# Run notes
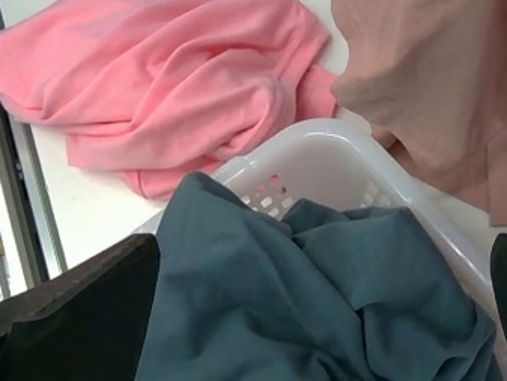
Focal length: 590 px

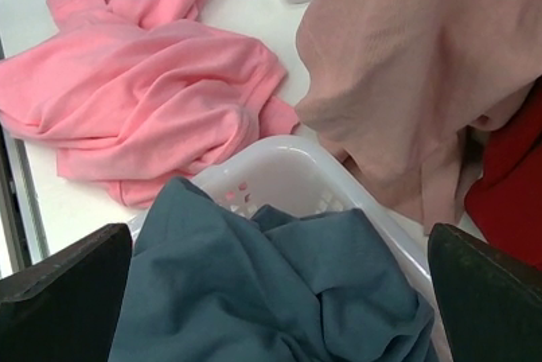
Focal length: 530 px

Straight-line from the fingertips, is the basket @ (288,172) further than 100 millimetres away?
yep
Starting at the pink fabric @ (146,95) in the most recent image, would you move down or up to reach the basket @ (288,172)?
down
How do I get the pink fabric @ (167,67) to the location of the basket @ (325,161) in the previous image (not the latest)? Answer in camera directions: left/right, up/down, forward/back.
right: 101 millimetres; down: 61 millimetres; back: 43 millimetres
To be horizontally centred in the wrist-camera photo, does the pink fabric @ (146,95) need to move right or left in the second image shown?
right
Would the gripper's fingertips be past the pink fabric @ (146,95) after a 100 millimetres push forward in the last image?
nope
